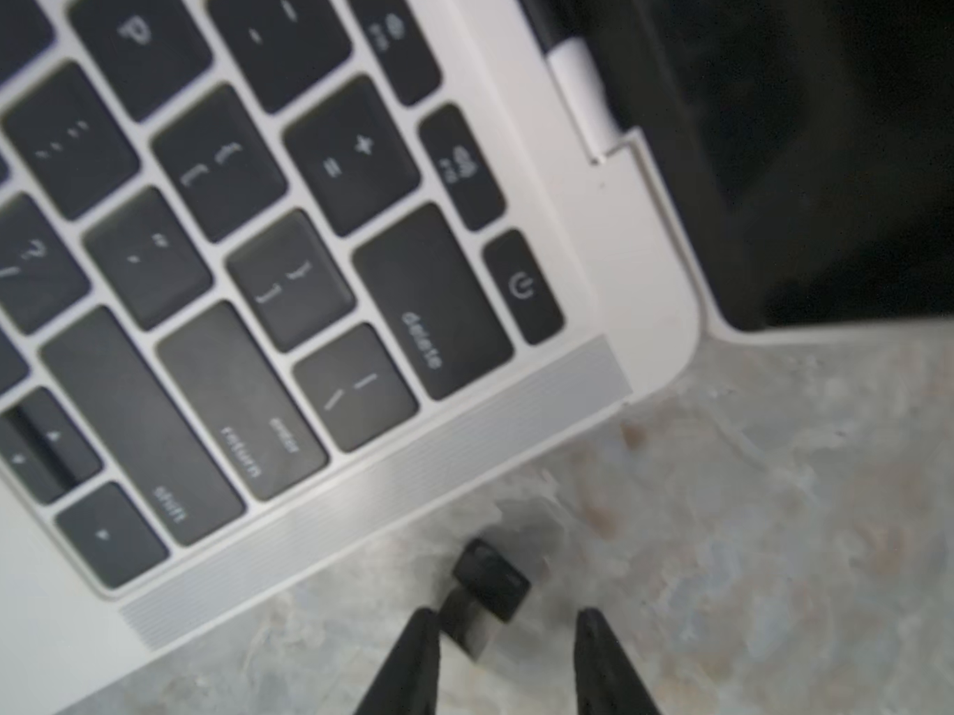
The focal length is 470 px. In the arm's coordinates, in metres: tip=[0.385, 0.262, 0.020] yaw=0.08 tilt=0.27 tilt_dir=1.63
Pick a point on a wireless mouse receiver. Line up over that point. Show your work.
Wireless mouse receiver: at (487, 586)
Going straight down, the gripper lands at: (515, 619)
Gap right in the picture ≈ -0.006 m
Gap up in the picture ≈ 0.008 m
Picture right, in the arm's axes = (cos(yaw), sin(yaw)) = (cos(0.08), sin(0.08)) = (0.997, 0.080)
Picture up, in the arm's axes = (-sin(yaw), cos(yaw)) = (-0.080, 0.997)
Move = gap right × picture right + gap up × picture up = -0.006 × (0.997, 0.080) + 0.008 × (-0.080, 0.997) = (-0.007, 0.007) m
New position = tip + move = (0.385, 0.262) + (-0.007, 0.007) = (0.378, 0.269) m
Distance to move = √((-0.007)² + 0.007²) = 0.010 m
Lined up already (within 0.02 m)? 0.010 < 0.02, so yes
